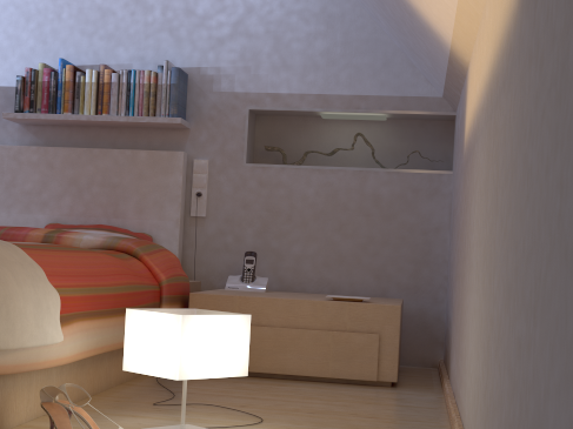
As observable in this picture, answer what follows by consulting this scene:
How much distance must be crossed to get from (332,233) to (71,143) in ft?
4.66

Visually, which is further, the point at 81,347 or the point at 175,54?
the point at 175,54

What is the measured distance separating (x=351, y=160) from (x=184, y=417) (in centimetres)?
285

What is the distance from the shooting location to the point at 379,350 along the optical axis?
164 inches

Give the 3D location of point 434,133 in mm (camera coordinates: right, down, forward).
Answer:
(754, -413, 5409)

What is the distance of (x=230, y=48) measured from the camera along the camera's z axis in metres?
5.26

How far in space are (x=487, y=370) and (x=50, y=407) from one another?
113 cm

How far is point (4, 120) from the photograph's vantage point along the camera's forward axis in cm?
538

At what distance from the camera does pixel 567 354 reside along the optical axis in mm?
1061

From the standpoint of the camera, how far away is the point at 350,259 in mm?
5131

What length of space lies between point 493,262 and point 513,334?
513mm

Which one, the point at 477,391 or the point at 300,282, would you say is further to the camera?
the point at 300,282

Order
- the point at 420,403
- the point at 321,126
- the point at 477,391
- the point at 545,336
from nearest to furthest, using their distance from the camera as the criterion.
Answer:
1. the point at 545,336
2. the point at 477,391
3. the point at 420,403
4. the point at 321,126

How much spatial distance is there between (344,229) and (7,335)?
2.84 meters

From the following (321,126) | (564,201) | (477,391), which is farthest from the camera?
(321,126)

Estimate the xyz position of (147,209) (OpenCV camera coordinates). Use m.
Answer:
(-0.69, -0.02, 5.16)

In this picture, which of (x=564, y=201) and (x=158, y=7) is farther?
(x=158, y=7)

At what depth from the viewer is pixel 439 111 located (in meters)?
5.11

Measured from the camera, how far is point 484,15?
302 cm

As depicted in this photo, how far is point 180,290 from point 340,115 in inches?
57.5

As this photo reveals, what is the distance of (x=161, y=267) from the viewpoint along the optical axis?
13.6 feet

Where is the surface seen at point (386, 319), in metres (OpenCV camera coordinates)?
(0.40, 0.42, 4.16)

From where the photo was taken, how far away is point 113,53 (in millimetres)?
5329
